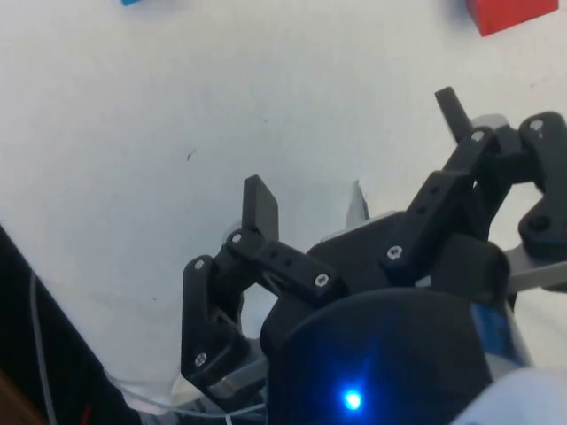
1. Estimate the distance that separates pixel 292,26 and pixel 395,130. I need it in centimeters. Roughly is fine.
Approximately 12 cm.
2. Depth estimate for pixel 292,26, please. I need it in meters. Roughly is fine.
About 0.41 m from the camera.
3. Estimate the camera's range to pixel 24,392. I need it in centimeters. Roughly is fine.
Approximately 94 cm.
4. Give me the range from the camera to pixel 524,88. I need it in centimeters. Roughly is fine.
About 43 cm from the camera.
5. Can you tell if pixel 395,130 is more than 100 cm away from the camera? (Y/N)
N.
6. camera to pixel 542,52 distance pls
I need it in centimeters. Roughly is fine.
I'd estimate 41 cm.
